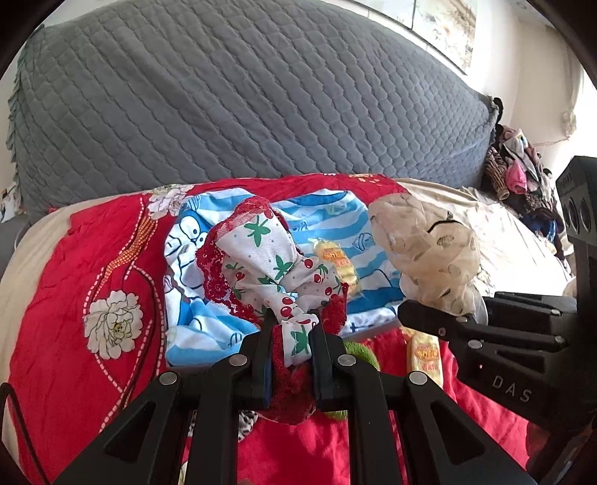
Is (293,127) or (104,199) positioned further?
(293,127)

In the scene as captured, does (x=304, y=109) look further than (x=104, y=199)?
Yes

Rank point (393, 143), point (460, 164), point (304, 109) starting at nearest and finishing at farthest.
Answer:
1. point (304, 109)
2. point (393, 143)
3. point (460, 164)

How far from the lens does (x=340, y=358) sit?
0.253 ft

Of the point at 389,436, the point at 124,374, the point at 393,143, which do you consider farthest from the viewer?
the point at 393,143

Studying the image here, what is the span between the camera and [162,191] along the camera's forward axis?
1.341ft

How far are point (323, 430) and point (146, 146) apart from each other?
0.600m

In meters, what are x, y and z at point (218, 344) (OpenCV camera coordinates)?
(-0.070, 0.081, 0.191)

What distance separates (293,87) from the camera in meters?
0.462

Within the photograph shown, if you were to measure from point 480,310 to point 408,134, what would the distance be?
78.2cm

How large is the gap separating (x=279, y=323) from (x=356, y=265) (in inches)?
9.57

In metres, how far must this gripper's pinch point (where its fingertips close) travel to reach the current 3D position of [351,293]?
0.159

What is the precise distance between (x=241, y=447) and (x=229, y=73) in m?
0.641

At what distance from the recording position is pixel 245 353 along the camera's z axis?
0.274 feet

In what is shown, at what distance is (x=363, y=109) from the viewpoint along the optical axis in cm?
56.2

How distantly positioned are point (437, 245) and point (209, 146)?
523 millimetres

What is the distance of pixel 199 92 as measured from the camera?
1.274 feet

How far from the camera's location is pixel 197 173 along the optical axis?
499mm

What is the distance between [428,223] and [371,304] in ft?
0.571

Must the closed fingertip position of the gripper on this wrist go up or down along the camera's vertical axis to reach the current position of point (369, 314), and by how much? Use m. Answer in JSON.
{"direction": "down", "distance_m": 0.024}

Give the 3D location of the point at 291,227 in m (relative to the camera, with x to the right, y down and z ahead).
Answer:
(-0.005, -0.044, 0.351)

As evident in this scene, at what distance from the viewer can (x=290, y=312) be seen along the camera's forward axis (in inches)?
4.16

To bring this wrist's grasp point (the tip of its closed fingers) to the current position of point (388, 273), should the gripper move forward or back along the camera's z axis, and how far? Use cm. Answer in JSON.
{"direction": "forward", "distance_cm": 14.7}

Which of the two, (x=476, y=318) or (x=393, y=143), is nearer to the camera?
(x=476, y=318)

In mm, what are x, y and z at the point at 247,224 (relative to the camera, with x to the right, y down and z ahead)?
(-23, -15, 108)

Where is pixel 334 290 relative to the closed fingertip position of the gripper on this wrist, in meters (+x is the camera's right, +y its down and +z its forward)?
(0.022, -0.015, -0.004)

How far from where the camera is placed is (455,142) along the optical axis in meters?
0.758
